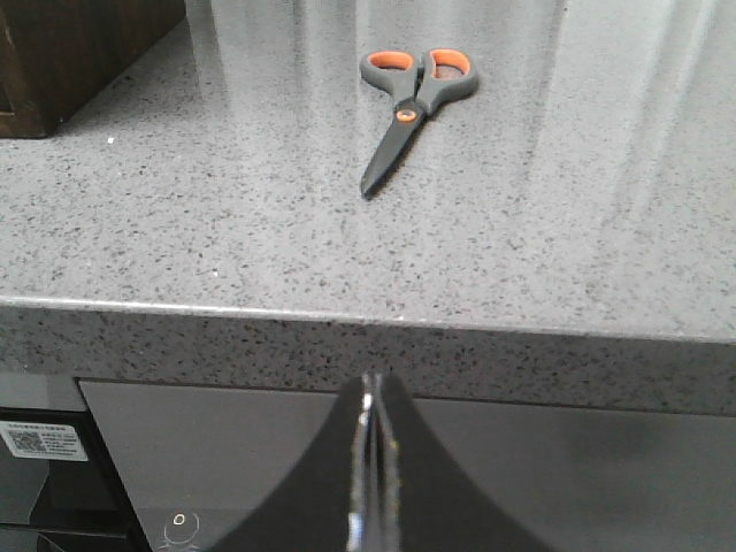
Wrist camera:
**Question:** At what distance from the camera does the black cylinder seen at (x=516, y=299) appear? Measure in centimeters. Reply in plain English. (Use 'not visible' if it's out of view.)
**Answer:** not visible

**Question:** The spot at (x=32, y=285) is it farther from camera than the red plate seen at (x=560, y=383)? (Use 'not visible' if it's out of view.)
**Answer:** not visible

